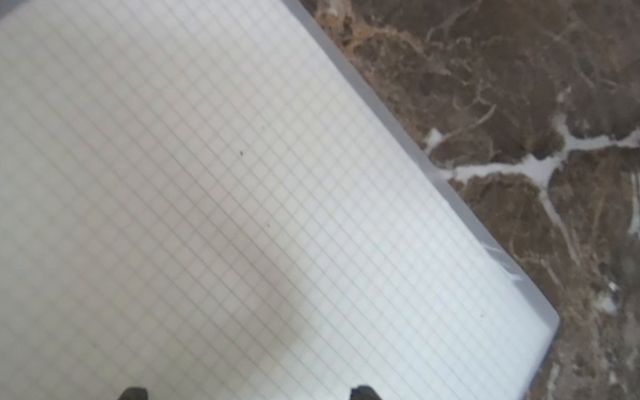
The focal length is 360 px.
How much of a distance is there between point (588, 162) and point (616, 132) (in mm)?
27

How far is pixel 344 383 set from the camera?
0.128m

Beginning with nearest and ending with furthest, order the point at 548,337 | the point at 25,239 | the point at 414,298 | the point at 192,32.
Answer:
the point at 25,239 < the point at 192,32 < the point at 414,298 < the point at 548,337

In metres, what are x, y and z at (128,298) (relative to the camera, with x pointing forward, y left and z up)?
(0.097, 0.056, -0.027)

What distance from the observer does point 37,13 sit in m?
0.092

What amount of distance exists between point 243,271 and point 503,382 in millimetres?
116

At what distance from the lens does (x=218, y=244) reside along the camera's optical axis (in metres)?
0.111

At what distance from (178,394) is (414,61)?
0.144 metres

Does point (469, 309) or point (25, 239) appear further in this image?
point (469, 309)

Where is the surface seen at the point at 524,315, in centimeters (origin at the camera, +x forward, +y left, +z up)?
(17.0, -8.2, -4.5)

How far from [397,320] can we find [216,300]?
0.068 meters

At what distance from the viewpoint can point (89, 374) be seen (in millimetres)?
91

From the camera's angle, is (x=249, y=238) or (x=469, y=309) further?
(x=469, y=309)

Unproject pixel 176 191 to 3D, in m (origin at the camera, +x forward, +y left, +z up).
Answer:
(0.107, 0.045, 0.002)

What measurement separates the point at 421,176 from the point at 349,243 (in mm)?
41

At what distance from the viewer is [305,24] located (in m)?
0.134

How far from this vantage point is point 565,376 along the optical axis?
179mm

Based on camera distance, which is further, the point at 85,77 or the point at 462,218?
the point at 462,218

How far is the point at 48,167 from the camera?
0.090 metres

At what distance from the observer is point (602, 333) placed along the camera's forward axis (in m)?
0.192

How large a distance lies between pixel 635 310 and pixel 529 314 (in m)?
0.069

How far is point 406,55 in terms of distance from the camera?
0.155 meters

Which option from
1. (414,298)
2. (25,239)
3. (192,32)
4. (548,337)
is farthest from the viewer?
(548,337)
